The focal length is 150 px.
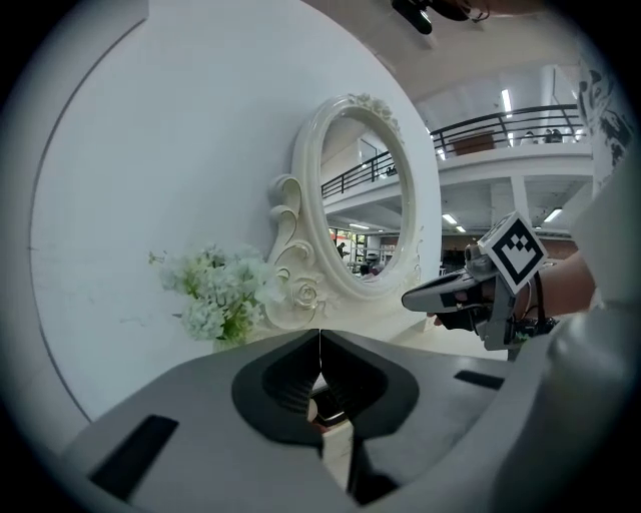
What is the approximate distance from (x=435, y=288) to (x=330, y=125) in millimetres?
422

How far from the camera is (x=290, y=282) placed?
0.299m

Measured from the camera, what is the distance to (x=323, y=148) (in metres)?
0.307

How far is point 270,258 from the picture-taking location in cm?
28.5

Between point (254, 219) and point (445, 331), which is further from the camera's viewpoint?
point (445, 331)

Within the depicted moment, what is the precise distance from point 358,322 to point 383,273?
0.687 feet

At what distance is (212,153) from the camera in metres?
0.234

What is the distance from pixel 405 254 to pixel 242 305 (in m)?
0.571

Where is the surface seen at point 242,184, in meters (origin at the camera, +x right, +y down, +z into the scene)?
(-0.158, -0.148, 0.277)

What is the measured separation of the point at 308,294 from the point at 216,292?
0.190 metres

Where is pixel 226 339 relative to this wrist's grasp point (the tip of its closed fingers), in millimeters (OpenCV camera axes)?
(-159, 82, 98)

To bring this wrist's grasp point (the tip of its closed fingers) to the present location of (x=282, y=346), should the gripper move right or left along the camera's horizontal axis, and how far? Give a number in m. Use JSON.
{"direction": "left", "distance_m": 0.029}

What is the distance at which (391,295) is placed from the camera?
49.7 centimetres

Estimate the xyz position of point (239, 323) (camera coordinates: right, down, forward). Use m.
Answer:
(-0.101, 0.085, 0.171)

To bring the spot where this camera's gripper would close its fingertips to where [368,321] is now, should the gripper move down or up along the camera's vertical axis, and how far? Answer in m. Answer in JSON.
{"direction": "down", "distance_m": 0.130}

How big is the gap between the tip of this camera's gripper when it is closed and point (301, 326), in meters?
0.228

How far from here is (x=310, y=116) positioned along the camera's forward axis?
0.967 ft

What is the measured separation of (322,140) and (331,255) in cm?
26.7

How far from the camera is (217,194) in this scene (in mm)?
253

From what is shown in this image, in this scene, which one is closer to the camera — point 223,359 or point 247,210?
point 223,359

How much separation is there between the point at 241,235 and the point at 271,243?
0.065 metres

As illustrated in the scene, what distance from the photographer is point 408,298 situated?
190mm

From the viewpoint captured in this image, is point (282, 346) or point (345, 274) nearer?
point (282, 346)

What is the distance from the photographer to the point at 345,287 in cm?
36.2

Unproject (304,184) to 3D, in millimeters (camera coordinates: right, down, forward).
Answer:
(-29, -143, 284)

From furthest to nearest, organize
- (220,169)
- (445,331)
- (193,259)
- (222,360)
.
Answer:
1. (445,331)
2. (220,169)
3. (193,259)
4. (222,360)

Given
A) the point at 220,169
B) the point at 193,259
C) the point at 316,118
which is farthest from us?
the point at 316,118
